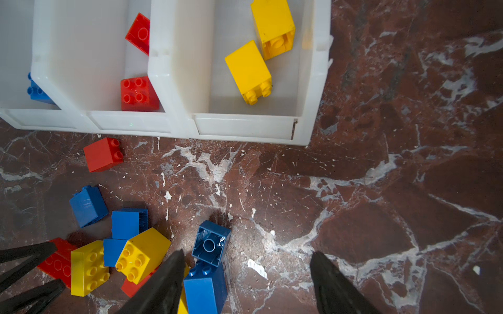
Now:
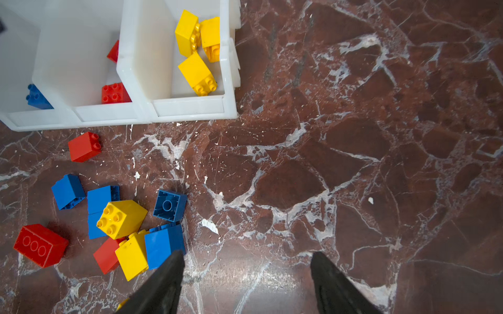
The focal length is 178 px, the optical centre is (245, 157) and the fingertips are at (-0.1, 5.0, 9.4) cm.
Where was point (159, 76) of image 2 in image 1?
[200, 77]
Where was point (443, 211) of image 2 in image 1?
out of view
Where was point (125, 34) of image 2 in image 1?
[159, 16]
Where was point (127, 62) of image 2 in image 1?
[163, 63]
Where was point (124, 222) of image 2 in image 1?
[148, 266]
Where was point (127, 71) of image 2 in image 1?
[163, 78]
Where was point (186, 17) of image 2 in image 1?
out of view
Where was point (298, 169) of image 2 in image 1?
[378, 216]
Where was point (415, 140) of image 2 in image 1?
out of view
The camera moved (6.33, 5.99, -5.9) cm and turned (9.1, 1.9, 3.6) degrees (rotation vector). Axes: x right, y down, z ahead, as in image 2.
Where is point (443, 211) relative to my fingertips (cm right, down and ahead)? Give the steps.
Match in image 1: out of view, so can't triangulate
Estimated depth ≈ 19.8 cm
Right of the camera ≈ 22.1 cm
Down from the camera ≈ 5.6 cm
From the fingertips = (right, down, depth) − fingertips = (22.1, 5.6, 19.8) − (-0.1, 5.0, 9.4) = (22.2, 0.6, 10.4) cm
Between the fingers? no
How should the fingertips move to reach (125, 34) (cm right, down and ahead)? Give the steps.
Match in image 1: (159, 16)
Lens distortion: small
With the camera's turn undone = (159, 16) rotated by (-9.1, -1.9, -3.6) degrees = (154, 60)
Shift in x = 154 − 125 = 29 px
Pixels from centre = 154 − 245 = -91 px
Depth = (focal length × move right − pixels from centre × move ahead) / shift = (178 × 6.33 − (-91) × (-5.9)) / 29 = (1126.74 − 536.9) / 29 = 589.84 / 29 = 20.3 cm
Right of the camera ≈ -13.7 cm
Down from the camera ≈ -13.2 cm
From the fingertips = (right, down, depth) − fingertips = (-13.7, -13.2, 20.3) − (-0.1, 5.0, 9.4) = (-13.6, -18.2, 10.9) cm
Between the fingers? no
